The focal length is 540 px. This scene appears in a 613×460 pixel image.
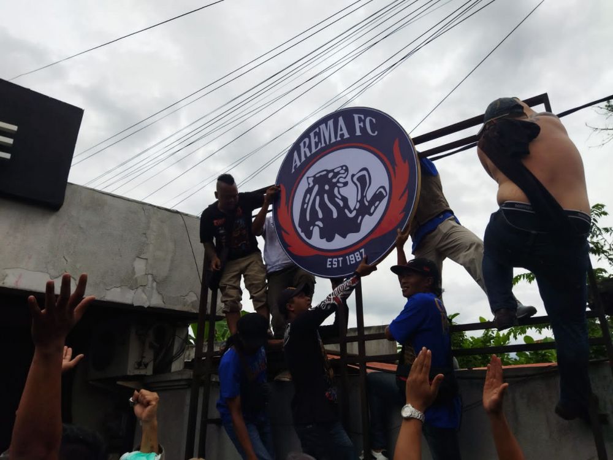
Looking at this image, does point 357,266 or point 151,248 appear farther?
point 151,248

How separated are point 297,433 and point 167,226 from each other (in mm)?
4005

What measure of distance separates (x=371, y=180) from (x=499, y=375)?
2.37 metres

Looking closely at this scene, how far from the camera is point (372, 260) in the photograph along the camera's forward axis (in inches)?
155

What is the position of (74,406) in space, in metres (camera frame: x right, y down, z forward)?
(-2.88, 2.20, 6.68)

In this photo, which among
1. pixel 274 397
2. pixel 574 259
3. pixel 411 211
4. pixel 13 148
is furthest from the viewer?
pixel 13 148

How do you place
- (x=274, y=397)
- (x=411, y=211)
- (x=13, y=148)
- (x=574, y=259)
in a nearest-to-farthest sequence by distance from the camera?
(x=574, y=259) → (x=411, y=211) → (x=274, y=397) → (x=13, y=148)

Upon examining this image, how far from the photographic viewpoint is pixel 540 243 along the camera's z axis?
10.2 feet

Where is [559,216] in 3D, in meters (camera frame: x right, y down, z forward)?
(1.43, -0.08, 3.03)

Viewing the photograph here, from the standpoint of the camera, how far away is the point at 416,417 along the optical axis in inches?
72.7

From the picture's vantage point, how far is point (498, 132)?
3404mm

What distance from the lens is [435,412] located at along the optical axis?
3.17m

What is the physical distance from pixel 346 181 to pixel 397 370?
161 cm

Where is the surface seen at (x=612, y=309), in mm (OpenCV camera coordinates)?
(1822, 473, 3205)

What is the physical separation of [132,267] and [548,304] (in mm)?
4877

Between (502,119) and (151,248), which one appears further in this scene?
(151,248)

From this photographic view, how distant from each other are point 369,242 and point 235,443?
5.90 ft

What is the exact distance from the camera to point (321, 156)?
4.63m

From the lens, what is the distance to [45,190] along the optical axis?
6.12 meters

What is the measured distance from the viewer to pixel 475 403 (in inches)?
138

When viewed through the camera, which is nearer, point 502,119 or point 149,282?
point 502,119

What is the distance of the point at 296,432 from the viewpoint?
4.00m

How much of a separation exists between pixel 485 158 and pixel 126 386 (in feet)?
16.8
